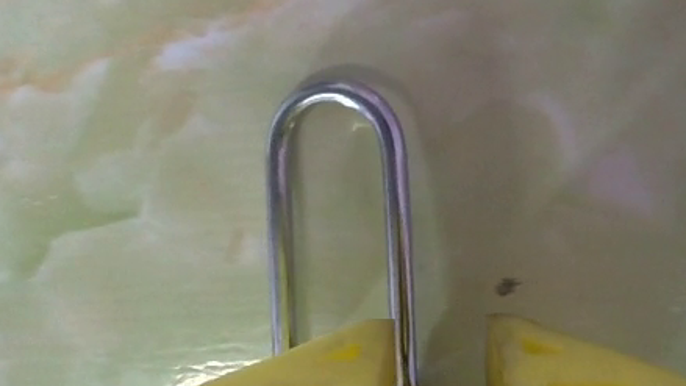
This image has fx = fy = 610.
| the padlock at pixel x=333, y=200 offset above or below gripper aim (wrist camera) | up by 0.013 m |
| the padlock at pixel x=333, y=200 distance from viewpoint | 0.106 m |
| the padlock at pixel x=333, y=200 left or right of hand | left |
